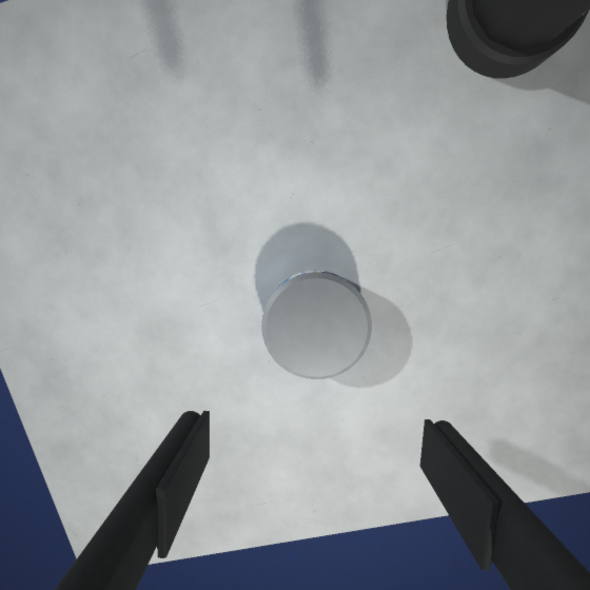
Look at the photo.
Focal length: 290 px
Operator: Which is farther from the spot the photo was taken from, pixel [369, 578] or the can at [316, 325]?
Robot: pixel [369, 578]
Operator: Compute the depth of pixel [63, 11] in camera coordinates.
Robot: 228 mm
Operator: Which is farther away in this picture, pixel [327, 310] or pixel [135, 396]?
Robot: pixel [135, 396]
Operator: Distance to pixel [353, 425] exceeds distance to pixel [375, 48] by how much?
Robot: 48 mm
